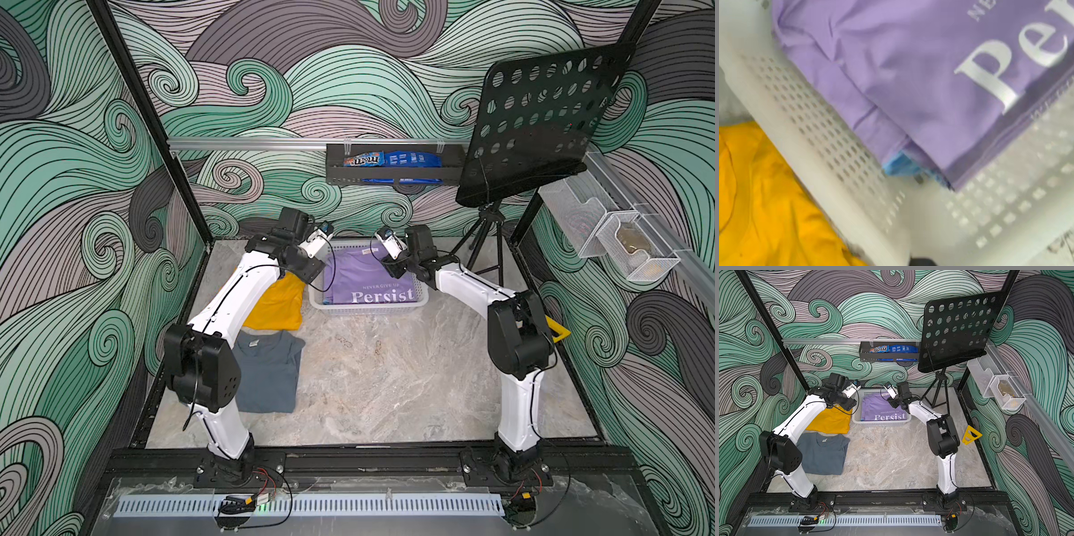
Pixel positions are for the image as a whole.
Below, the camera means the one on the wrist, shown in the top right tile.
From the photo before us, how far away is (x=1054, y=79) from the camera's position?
0.836 ft

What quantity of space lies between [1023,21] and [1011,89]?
0.048m

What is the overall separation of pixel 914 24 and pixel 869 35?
36 millimetres

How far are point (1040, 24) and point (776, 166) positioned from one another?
0.767ft

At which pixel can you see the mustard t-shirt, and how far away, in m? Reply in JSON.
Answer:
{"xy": [760, 262], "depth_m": 0.294}

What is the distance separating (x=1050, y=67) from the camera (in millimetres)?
253

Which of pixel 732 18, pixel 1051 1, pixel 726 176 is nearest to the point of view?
pixel 732 18

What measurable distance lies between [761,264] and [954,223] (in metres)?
0.184

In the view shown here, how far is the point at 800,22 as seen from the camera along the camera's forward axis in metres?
0.229

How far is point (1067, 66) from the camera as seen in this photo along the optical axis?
0.255 metres

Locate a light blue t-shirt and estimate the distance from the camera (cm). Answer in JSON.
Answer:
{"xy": [903, 163], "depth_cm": 28.4}

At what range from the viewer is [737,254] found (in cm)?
28.8

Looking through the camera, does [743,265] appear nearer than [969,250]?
No

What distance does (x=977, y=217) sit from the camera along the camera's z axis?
0.236 meters

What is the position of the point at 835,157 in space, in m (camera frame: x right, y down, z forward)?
(-0.046, 0.017, 0.232)

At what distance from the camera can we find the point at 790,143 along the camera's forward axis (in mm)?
201

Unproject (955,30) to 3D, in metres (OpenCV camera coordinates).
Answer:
(0.042, -0.075, 0.258)

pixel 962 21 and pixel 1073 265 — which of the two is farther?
pixel 1073 265

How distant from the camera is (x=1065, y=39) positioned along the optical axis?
0.253m
